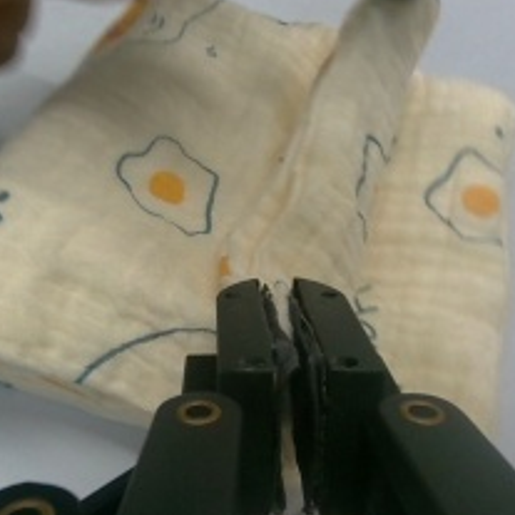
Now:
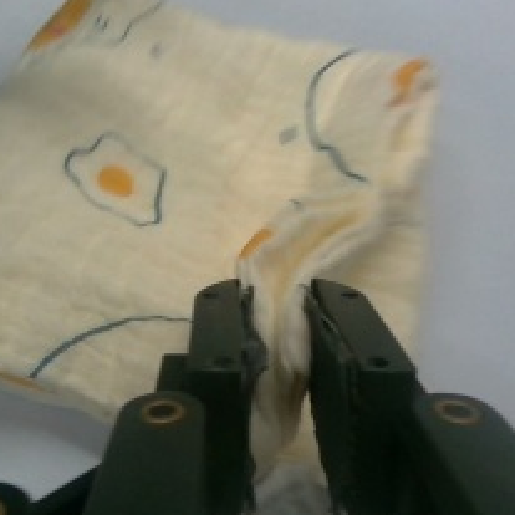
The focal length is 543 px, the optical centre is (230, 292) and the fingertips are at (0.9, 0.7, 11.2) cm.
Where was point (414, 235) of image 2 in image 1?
[496, 254]
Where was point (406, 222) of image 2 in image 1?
[487, 240]
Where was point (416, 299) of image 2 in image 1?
[500, 324]
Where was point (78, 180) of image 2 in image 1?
[129, 184]
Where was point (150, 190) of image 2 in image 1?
[201, 198]
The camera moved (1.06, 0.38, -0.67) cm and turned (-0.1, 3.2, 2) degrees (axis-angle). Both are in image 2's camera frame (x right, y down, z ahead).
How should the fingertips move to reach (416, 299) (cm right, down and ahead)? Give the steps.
In image 1: (500, 324)
Lens distortion: small
Without the rotation = (500, 324) rotated by (0.1, -3.2, -2) degrees = (464, 314)
Parallax in x = 464 - 416 = 48 px
Pixels from centre = 464 - 230 = 234 px
Depth = (focal length * move right - pixels from centre * move ahead) / parallax = (543 * 1.06 - 234 * (-0.67)) / 48 = (575.58 - (-156.78)) / 48 = 732.36 / 48 = 15.3 cm
Right of the camera = (x - centre x) * depth / focal length = (416 - 230) * 15.3 / 543 = 5.2 cm
Down from the camera = (y - centre y) * depth / focal length = (299 - 292) * 15.3 / 543 = 0.2 cm
Offset = (right, down, depth) - fingertips = (5.2, 0.2, 15.3) - (0.9, 0.7, 11.2) = (4.3, -0.5, 4.1) cm
Is that point where the fingertips would close? no
